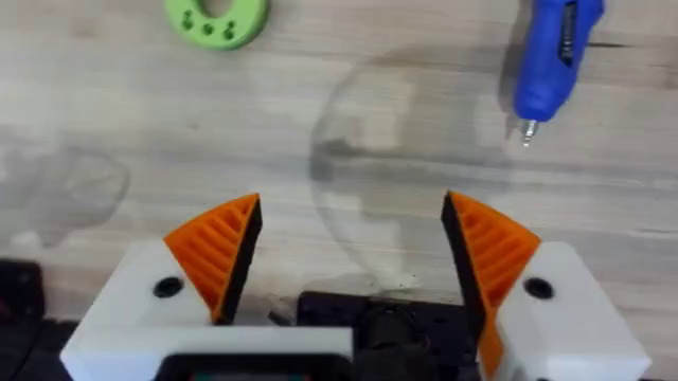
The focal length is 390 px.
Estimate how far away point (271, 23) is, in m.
0.364
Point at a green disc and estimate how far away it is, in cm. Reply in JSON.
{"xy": [225, 32], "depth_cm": 35.1}
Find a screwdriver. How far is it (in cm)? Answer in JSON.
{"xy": [566, 19], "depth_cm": 30.9}
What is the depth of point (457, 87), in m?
0.367
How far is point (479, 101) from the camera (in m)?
0.369
